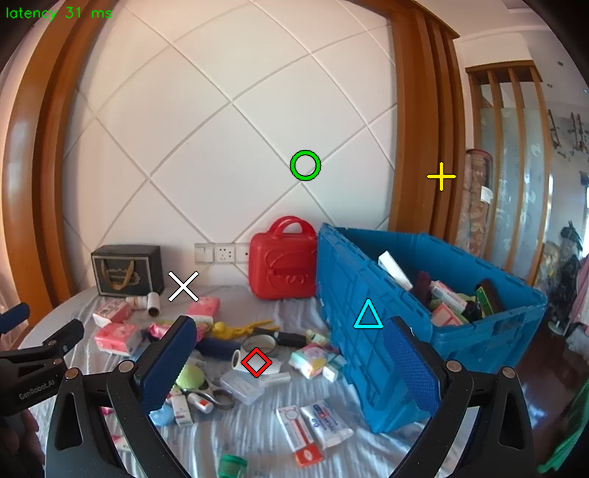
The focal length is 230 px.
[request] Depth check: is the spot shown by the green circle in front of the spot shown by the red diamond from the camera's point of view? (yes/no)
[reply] no
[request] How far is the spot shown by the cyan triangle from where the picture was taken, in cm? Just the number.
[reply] 32.5
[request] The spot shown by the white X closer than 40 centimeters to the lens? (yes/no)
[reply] no
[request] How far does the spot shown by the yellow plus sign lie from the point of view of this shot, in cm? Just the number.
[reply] 89.4
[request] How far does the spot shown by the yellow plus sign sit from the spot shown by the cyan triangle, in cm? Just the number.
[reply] 96.7
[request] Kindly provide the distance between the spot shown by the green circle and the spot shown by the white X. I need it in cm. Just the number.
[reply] 69.7
